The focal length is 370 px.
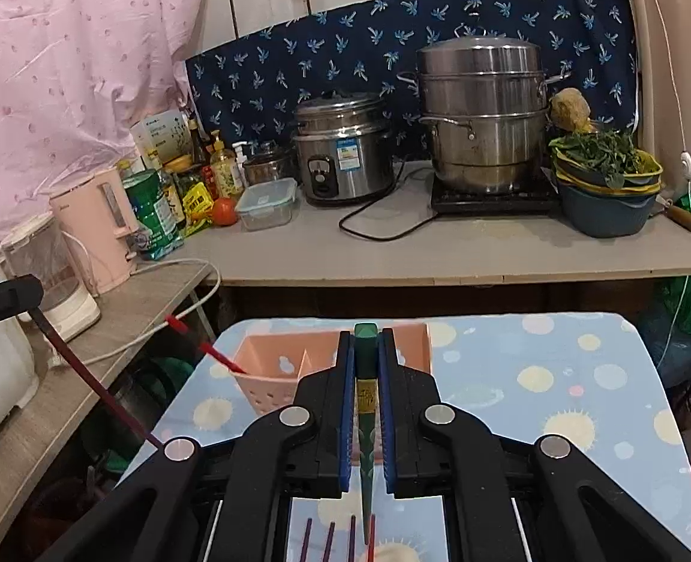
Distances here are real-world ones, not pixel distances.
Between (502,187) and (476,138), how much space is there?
12.6 centimetres

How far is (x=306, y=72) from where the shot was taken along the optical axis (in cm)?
101.0

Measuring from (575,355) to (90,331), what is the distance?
808mm

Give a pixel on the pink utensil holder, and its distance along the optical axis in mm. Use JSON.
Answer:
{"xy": [269, 365], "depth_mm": 393}

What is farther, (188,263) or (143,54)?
(143,54)

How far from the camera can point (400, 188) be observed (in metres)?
0.967

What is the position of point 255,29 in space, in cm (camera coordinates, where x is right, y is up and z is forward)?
(-32.8, 85.6, 104.6)

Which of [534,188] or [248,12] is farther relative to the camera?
[248,12]

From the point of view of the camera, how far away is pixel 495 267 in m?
0.588

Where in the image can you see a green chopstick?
(365, 402)

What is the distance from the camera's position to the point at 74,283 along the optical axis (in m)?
0.625

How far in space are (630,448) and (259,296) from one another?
2.653ft

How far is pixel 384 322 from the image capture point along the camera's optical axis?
0.584 meters

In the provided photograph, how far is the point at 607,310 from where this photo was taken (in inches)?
26.18

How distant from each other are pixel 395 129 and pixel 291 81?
0.365 m

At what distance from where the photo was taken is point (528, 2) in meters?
0.715

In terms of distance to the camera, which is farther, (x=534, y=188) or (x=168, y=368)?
(x=168, y=368)

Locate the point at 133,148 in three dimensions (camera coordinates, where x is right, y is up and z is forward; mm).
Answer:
(-683, 403, 991)

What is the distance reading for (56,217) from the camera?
0.593 m
